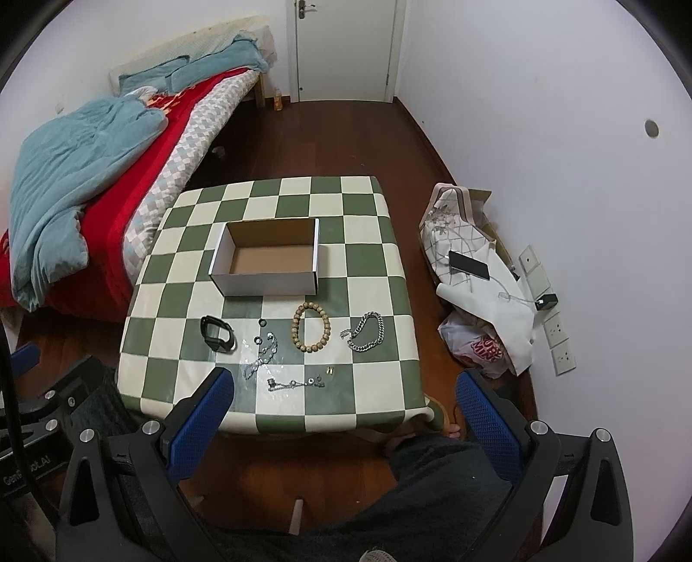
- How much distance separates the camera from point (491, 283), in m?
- Roughly 0.778 m.
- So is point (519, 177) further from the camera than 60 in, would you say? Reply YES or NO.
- NO
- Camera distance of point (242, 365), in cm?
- Its depth is about 40.0 cm.
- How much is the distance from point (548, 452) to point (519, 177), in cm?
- Best guess: 101.9 cm.
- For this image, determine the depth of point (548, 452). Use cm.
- Maybe 4.9 cm.
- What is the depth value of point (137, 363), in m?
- It's 0.379 m away.
